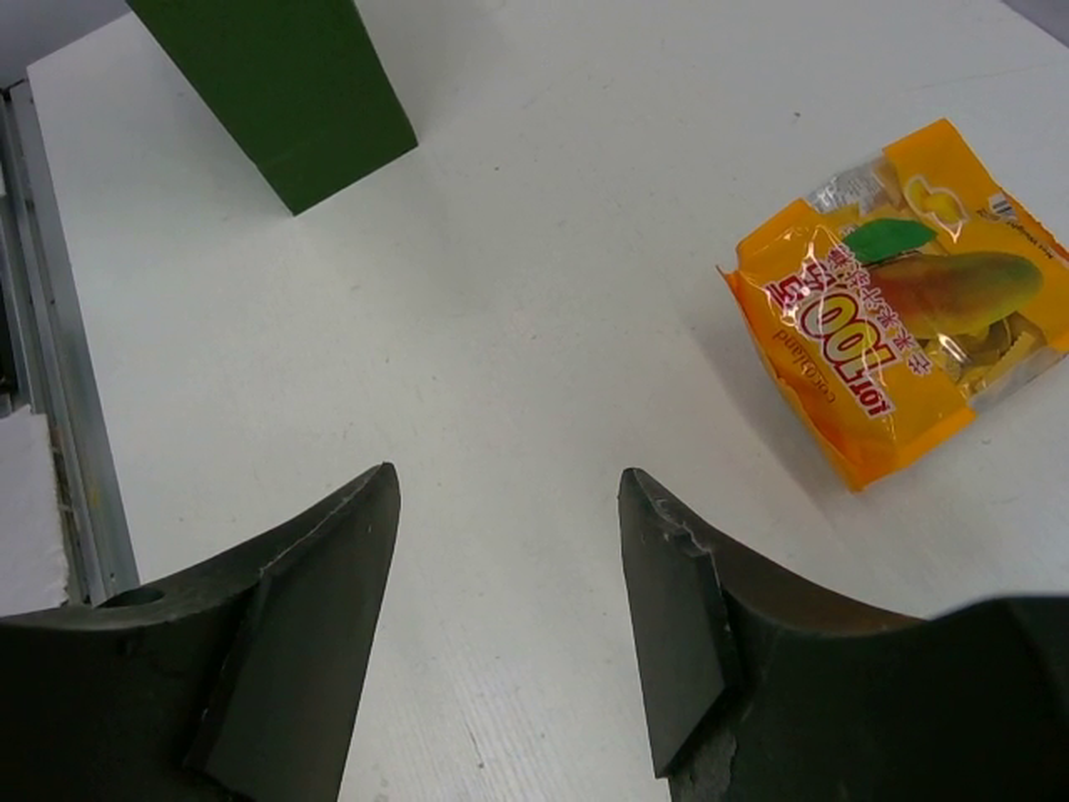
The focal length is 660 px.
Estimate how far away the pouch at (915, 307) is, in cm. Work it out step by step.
True size ≈ 12.8 cm
Edges: (829, 183), (983, 405)
Size in the image = √((983 − 829)² + (405 − 183)²) = 270 px
Depth = focal length × true size / size in the image = 660 × 12.8 / 270 = 31.3 cm
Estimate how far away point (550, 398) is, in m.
0.404
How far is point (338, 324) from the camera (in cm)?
45.6
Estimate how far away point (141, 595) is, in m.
0.077
